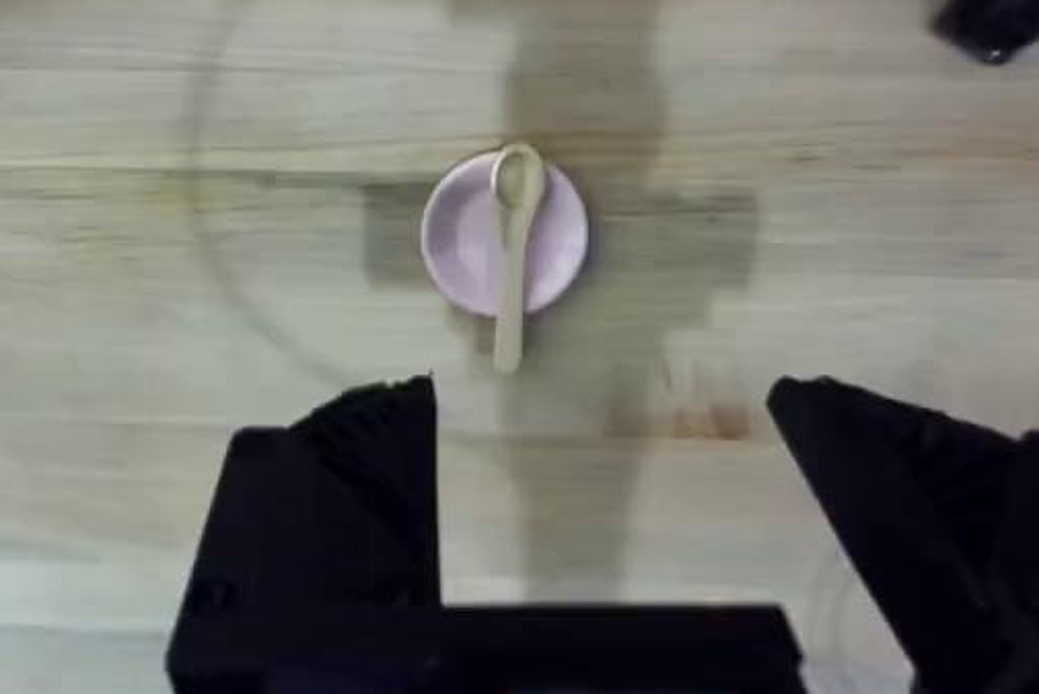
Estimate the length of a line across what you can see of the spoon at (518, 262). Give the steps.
Actual span ≈ 10.3 cm
Endpoints: (518, 145), (518, 363)
Apparent span = 363 - 145 = 218 px
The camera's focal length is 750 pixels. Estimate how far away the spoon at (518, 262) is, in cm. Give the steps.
Distance from the camera = focal length × actual span / apparent span = 750 × 10.3 / 218 = 35.4 cm
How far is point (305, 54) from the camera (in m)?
0.343
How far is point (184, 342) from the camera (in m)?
0.392
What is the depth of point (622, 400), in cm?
39.3
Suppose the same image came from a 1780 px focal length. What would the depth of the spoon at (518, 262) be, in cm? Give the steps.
Distance from the camera = focal length × actual span / apparent span = 1780 × 10.3 / 218 = 84.1 cm
